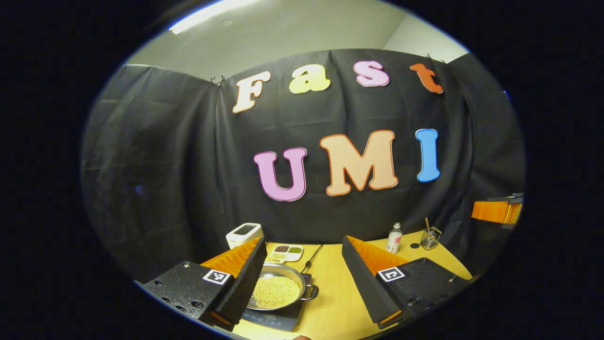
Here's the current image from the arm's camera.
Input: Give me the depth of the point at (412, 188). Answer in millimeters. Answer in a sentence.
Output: Judging by eye, the point at (412, 188) is 594 millimetres from the camera.
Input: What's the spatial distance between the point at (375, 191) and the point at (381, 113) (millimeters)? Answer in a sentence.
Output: The Euclidean distance from the point at (375, 191) to the point at (381, 113) measures 424 millimetres.
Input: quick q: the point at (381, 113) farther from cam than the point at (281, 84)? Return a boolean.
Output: False
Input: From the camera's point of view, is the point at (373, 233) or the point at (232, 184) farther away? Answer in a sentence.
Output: Comparing the point at (232, 184) with the point at (373, 233), the object at greater depth is the point at (232, 184).
